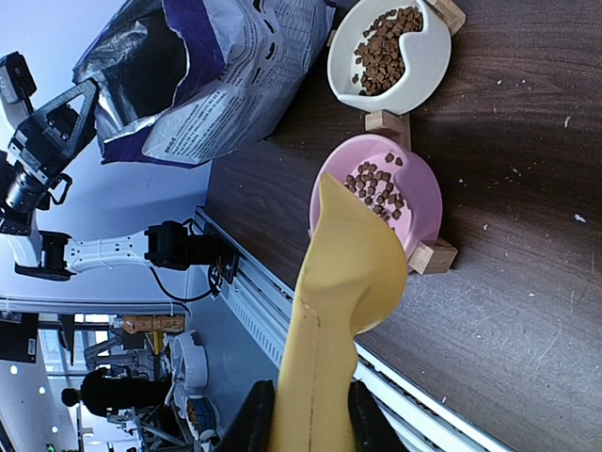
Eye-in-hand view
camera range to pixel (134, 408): 115.3 inches
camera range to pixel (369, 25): 11.6 inches
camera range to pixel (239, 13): 8.6 inches
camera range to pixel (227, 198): 25.6 inches
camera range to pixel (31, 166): 9.1 inches
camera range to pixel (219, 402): 25.2 inches
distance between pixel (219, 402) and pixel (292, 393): 27.5 inches
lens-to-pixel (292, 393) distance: 3.0 inches
